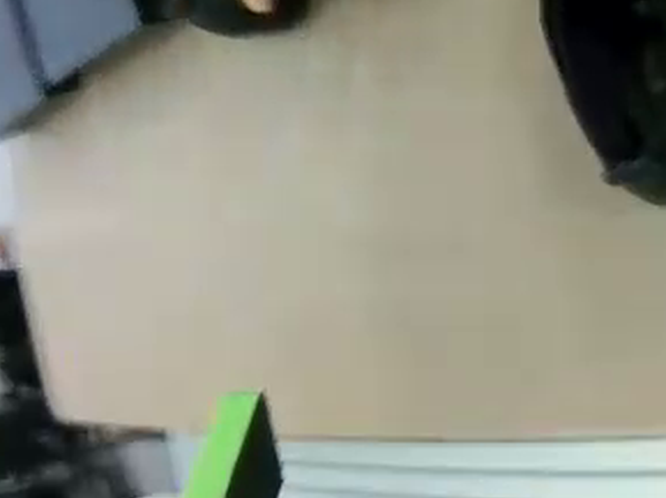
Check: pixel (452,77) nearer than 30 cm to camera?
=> no
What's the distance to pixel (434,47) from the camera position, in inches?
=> 20.7 in
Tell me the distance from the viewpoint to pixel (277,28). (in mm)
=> 620 mm
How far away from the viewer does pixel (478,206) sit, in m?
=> 0.516 m
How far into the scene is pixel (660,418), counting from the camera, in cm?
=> 44.2 cm
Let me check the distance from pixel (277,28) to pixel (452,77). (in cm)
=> 16.7 cm
